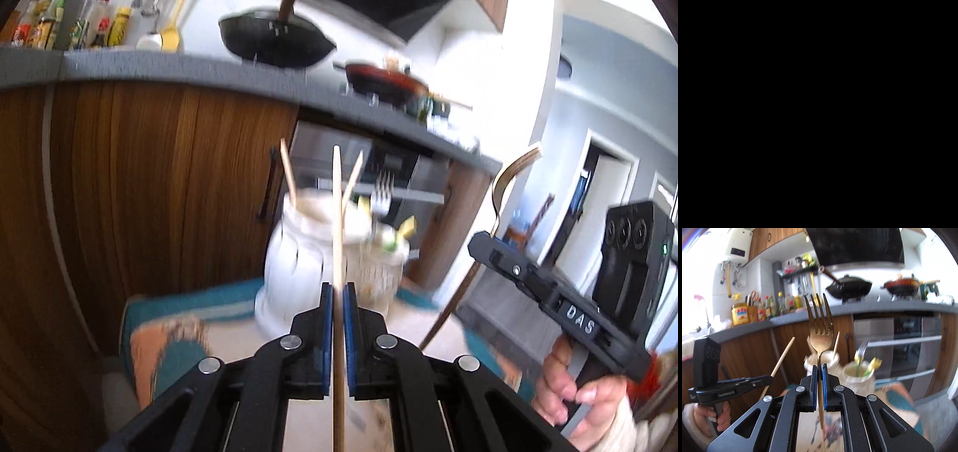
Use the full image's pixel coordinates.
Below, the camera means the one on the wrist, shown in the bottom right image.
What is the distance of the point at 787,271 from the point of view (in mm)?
898

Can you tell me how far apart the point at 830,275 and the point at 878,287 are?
0.655m

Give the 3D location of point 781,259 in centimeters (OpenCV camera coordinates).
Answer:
(-46.7, -98.8, 92.1)

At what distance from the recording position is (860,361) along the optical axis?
0.258m

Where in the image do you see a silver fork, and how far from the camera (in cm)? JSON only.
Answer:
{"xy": [862, 348], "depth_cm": 25.8}

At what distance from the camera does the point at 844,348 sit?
51.7cm

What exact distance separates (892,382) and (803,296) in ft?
3.431

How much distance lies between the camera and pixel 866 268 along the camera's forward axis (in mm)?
796

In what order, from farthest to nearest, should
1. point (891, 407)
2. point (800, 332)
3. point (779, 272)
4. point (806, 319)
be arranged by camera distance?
point (779, 272)
point (800, 332)
point (806, 319)
point (891, 407)

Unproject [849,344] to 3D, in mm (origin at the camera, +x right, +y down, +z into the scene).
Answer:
(142, 14, 500)

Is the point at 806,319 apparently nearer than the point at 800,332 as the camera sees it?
Yes

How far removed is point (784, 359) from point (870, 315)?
1.844 feet

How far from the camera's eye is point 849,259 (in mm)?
755

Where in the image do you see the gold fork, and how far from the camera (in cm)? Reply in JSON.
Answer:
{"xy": [820, 331], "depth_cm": 13.8}

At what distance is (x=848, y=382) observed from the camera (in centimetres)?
21.6

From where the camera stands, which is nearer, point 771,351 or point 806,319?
point 806,319

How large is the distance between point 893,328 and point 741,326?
70.4cm

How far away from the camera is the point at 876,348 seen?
18.47 inches

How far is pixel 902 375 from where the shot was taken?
1.520 ft
